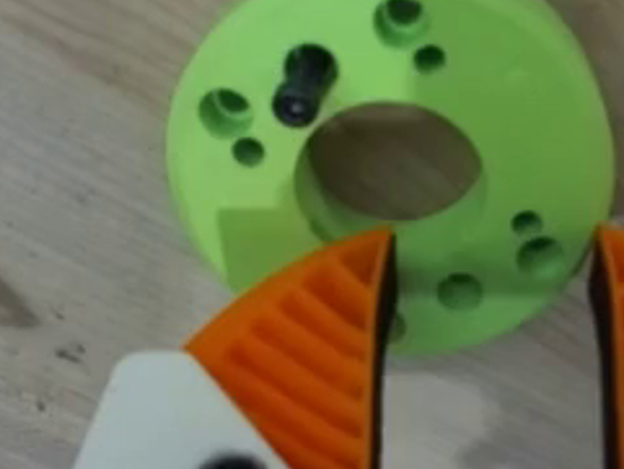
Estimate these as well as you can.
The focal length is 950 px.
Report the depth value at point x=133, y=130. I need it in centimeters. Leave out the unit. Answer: 21
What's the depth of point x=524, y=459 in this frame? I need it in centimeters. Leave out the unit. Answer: 25
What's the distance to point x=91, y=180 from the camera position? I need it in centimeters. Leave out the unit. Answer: 22
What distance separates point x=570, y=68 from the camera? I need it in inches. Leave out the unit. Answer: 7
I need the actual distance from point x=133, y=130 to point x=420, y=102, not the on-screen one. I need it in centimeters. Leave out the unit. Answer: 6
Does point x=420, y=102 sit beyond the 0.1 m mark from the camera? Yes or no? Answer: Yes.
